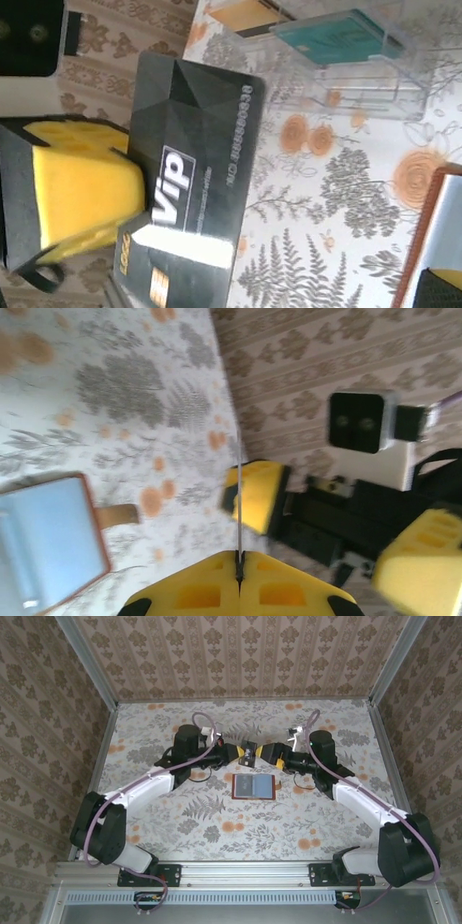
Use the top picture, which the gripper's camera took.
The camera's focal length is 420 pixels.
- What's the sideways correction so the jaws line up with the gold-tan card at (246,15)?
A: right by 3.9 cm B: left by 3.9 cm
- A
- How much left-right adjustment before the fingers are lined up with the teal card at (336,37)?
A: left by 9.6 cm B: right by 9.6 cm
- B
